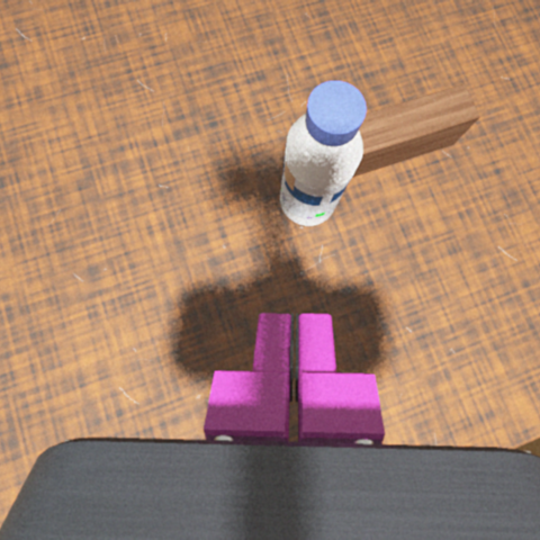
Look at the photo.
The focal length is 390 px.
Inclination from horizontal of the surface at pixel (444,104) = 0 deg
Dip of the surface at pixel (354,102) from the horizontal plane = 0 deg
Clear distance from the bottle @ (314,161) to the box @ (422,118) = 7 mm
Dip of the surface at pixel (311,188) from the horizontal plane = 90 deg
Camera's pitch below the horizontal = 79 deg
